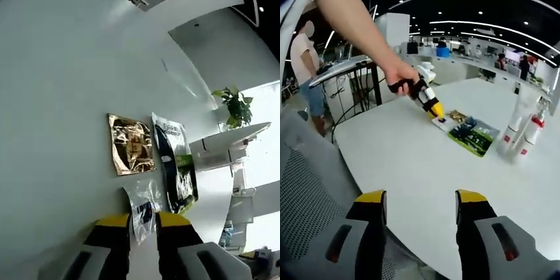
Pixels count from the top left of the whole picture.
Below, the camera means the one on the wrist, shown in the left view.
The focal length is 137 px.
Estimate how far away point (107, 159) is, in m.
0.12
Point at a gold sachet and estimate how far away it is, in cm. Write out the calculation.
Location: (131, 153)
Edges: (127, 118), (135, 173)
Size in pixels = √((135 - 127)² + (173 - 118)²) = 56 px
True size ≈ 6.1 cm
Depth = focal length × true size / size in pixels = 137 × 6.1 / 56 = 14.9 cm
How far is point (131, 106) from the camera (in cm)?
16.9
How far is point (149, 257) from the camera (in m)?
0.13
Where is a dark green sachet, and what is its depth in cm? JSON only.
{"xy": [176, 164], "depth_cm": 19.9}
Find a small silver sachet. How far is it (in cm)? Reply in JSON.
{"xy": [141, 209], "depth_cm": 13.5}
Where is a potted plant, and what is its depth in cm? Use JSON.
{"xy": [233, 106], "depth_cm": 86.3}
